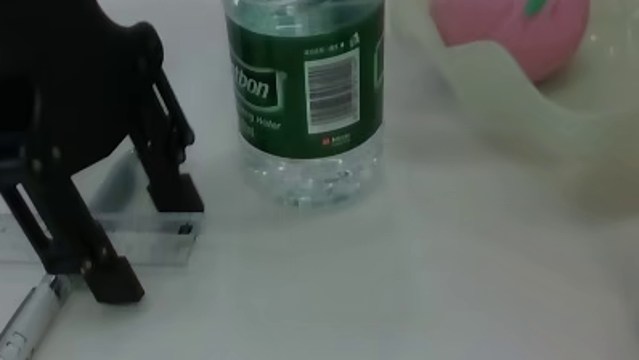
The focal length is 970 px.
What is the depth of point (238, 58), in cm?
36.8
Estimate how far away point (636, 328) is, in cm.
33.8
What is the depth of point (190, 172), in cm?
43.1
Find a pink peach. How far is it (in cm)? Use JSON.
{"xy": [506, 2], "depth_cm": 40.9}
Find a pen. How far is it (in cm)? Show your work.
Position in the image: (21, 335)
Endpoints: (3, 328), (35, 349)
Span in pixels = √((35 − 3)² + (349 − 328)²) = 38 px
Physical span ≈ 1.4 cm
Depth = focal length × physical span / span in pixels = 970 × 1.4 / 38 = 35.7 cm
